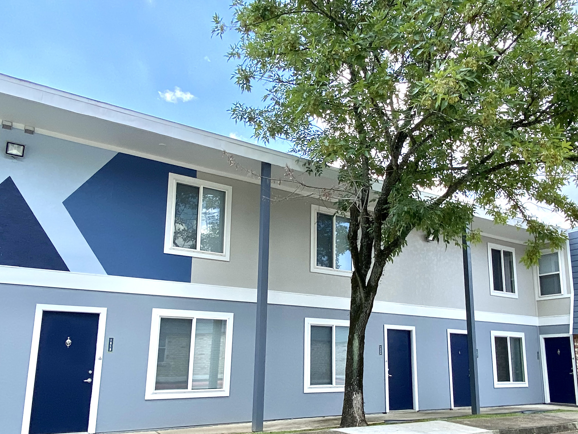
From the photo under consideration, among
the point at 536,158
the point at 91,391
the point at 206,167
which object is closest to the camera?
the point at 536,158

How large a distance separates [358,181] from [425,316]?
6.20 meters

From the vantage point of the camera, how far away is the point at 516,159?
355 inches

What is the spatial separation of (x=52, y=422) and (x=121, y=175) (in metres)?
4.27

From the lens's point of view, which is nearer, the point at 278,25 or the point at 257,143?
the point at 278,25

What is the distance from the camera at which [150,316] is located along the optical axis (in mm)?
9644

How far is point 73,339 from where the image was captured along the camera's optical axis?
29.1 ft

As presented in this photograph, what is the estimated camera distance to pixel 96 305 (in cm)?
912

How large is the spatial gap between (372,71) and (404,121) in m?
0.94

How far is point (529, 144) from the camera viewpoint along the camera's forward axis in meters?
7.09

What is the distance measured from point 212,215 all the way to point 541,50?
6.49 m

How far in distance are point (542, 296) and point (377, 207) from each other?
10.4 meters

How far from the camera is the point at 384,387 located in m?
12.9

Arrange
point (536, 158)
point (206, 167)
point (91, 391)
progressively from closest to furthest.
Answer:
1. point (536, 158)
2. point (91, 391)
3. point (206, 167)

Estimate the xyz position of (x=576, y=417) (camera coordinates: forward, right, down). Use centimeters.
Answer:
(1077, 580, 403)

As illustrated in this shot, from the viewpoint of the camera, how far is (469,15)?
23.8ft

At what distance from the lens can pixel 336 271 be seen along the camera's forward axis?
491 inches

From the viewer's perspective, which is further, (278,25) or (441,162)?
(441,162)

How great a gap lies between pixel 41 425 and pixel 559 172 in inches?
380

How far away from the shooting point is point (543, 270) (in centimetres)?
1727

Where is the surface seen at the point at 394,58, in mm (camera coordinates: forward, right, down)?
(8779, 1726, -2590)

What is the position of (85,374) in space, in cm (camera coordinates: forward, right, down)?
(885, -336, 260)
